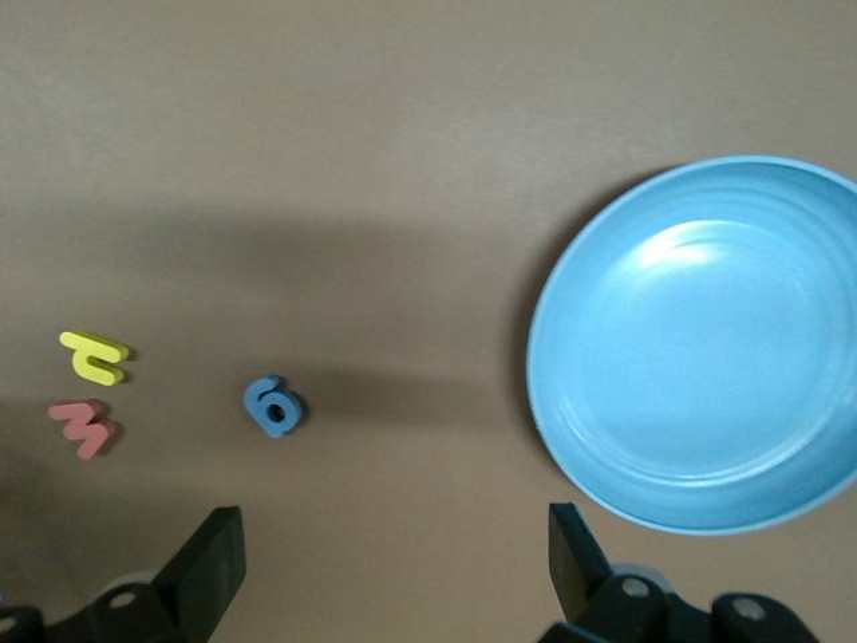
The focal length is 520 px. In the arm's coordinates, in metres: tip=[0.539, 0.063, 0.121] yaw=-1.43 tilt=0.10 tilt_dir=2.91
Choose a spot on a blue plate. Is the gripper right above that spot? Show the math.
Blue plate: pixel (696, 348)
Going straight down, the gripper lands at: (417, 383)
Error right in the image ≈ 0.151 m
Error up in the image ≈ 0.020 m
Image right, in the arm's axes = (cos(yaw), sin(yaw)) = (cos(-1.43), sin(-1.43)) = (0.140, -0.990)
Image up, in the arm's axes = (-sin(yaw), cos(yaw)) = (0.990, 0.140)
Move = error right × image right + error up × image up = 0.151 × (0.140, -0.990) + 0.020 × (0.990, 0.140) = (0.041, -0.147) m
New position = tip + move = (0.539, 0.063) + (0.041, -0.147) = (0.580, -0.084) m
Distance to move = √(0.041² + (-0.147)²) = 0.153 m
Lined up (within 0.02 m)? 0.153 ≥ 0.02, so no
